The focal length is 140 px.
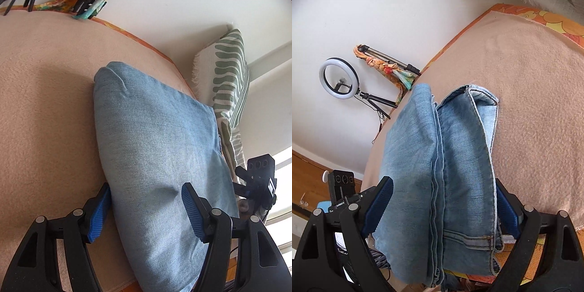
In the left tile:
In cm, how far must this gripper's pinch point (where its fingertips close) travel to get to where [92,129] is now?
8.1

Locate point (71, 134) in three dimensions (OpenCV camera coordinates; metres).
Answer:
(-0.071, -0.011, 0.117)

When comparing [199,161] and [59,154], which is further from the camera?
[199,161]

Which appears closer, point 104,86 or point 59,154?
point 59,154

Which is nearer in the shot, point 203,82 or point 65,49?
point 65,49

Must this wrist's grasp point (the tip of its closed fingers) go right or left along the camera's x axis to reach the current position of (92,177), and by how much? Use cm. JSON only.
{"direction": "left", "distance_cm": 5.0}

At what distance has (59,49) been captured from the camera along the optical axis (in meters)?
0.14

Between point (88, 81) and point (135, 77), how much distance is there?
0.223 feet

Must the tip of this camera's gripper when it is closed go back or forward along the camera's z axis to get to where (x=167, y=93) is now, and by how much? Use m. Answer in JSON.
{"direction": "forward", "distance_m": 0.044}

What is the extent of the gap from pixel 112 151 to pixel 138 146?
0.070ft

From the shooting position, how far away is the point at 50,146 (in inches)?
3.87

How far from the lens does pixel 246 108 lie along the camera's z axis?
1.09 m

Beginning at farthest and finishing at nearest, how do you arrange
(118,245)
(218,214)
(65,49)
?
(65,49)
(118,245)
(218,214)

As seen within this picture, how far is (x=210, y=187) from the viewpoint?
167mm

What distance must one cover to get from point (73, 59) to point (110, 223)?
0.711ft

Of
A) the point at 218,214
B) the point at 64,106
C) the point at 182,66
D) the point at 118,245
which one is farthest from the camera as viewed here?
the point at 182,66

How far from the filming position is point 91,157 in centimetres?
12.3

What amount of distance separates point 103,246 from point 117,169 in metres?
0.07

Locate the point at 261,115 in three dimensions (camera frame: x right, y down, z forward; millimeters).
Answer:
(1137, -312, 995)

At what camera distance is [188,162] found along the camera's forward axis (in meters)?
0.15

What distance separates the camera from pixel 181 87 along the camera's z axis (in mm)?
440

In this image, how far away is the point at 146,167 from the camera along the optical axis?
0.11 meters

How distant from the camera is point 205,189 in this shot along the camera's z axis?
15.8 cm

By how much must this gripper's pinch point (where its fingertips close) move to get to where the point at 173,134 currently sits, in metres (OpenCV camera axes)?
(0.028, -0.050, 0.017)

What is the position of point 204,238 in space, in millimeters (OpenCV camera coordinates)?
(33, 53, 61)

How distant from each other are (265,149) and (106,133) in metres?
1.53

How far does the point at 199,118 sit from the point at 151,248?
0.20 m
